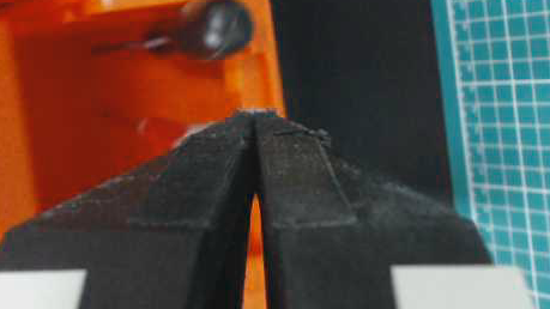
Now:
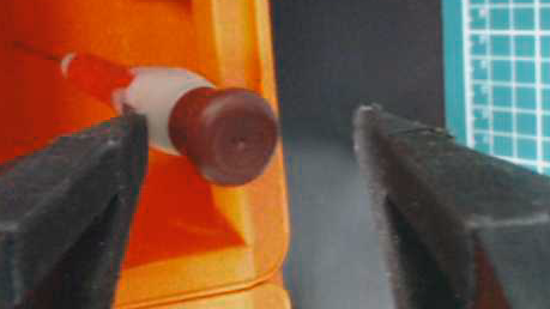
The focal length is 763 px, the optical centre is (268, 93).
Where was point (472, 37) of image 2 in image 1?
[464, 88]
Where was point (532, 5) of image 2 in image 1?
[507, 60]
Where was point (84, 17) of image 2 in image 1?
[153, 90]
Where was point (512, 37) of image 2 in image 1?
[494, 87]
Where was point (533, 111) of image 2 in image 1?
[515, 146]
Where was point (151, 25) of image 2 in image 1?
[203, 95]
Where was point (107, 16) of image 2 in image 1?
[170, 89]
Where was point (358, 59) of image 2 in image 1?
[378, 109]
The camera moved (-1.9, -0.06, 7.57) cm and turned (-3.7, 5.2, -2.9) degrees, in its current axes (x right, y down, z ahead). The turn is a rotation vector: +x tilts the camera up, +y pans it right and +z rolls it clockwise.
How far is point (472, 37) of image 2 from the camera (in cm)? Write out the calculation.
In image 1: (464, 88)
Lens distortion: small
Corrected for the turn = (464, 88) rotated by (3.7, -5.2, 2.9) degrees = (393, 47)
Disparity in x = 393 − 472 = -79 px
Pixels from centre = 393 − 268 = 125 px
Depth = (focal length × move right − pixels from centre × move ahead) / disparity = (763 × (-1.9) − 125 × 7.57) / (-79) = (-1449.7 − 946.25) / (-79) = -2395.95 / (-79) = 30.3 cm
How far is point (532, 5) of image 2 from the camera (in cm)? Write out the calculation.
In image 1: (507, 60)
Lens distortion: small
Corrected for the turn = (507, 60) rotated by (3.7, -5.2, 2.9) degrees = (436, 22)
Disparity in x = 436 − 532 = -96 px
Pixels from centre = 436 − 268 = 168 px
Depth = (focal length × move right − pixels from centre × move ahead) / disparity = (763 × (-1.9) − 168 × 7.57) / (-96) = (-1449.7 − 1271.76) / (-96) = -2721.46 / (-96) = 28.3 cm
